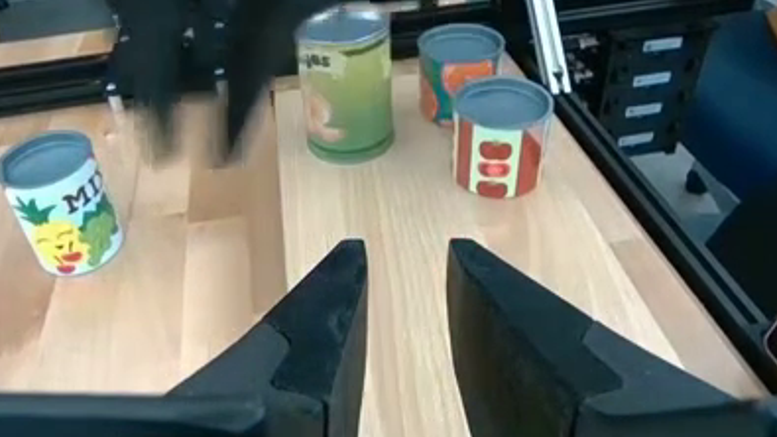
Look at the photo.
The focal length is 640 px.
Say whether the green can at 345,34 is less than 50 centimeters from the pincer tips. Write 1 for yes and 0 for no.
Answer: 1
